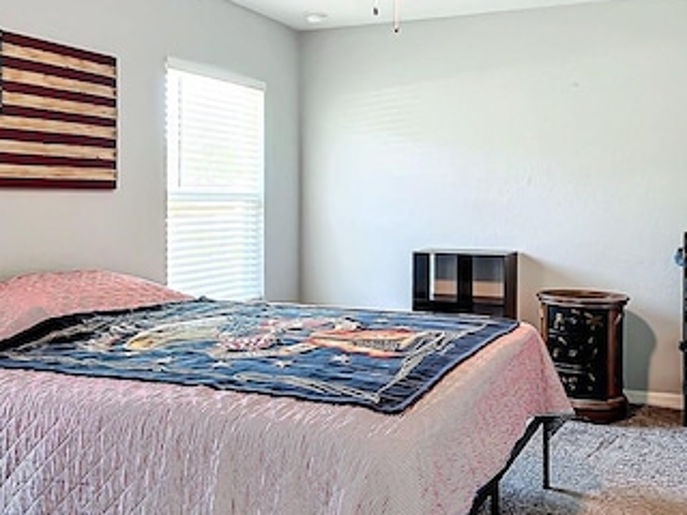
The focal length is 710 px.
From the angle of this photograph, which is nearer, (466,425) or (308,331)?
(466,425)

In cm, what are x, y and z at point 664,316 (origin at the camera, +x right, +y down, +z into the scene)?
(206, 38, 439)

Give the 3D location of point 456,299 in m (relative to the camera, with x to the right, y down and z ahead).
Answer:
(0.80, 0.28, 4.93)

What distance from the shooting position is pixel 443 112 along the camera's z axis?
16.3 ft

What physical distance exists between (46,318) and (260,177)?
2.24 meters

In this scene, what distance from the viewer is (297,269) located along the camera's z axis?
18.5 ft

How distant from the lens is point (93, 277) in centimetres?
361

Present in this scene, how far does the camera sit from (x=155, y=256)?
426cm

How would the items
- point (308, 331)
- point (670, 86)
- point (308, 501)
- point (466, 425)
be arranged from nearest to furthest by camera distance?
point (308, 501) < point (466, 425) < point (308, 331) < point (670, 86)

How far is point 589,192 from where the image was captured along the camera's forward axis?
453 cm

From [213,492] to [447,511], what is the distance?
0.63m

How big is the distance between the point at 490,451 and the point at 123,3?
303cm

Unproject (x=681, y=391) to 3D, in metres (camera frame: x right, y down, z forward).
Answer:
(2.15, 0.85, 4.38)

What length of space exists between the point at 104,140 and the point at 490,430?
8.38 feet

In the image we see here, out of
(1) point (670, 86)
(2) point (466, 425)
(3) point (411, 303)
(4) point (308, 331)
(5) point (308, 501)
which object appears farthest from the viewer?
(3) point (411, 303)

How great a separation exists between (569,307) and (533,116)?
4.41 ft

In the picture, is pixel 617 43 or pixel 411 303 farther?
pixel 411 303

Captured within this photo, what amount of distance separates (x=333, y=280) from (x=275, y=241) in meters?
0.55

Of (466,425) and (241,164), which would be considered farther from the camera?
(241,164)

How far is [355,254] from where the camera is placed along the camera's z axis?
5435 mm

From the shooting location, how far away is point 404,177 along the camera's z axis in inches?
204

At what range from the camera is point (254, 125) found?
5.07m

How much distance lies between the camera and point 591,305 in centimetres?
416
